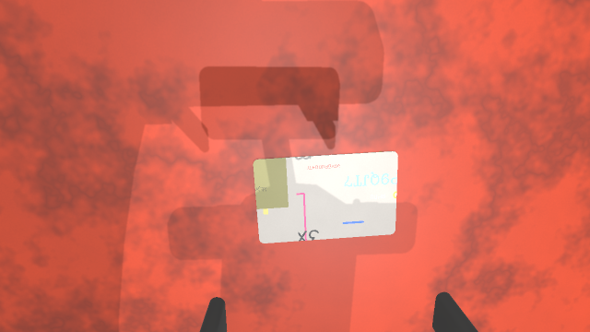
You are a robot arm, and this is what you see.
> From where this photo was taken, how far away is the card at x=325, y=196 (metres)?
0.197
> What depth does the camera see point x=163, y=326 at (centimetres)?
21.4
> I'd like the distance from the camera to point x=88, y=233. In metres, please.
0.195
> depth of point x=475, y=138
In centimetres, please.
19.4
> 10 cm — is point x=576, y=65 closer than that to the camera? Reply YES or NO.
NO
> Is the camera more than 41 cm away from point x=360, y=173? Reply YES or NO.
NO
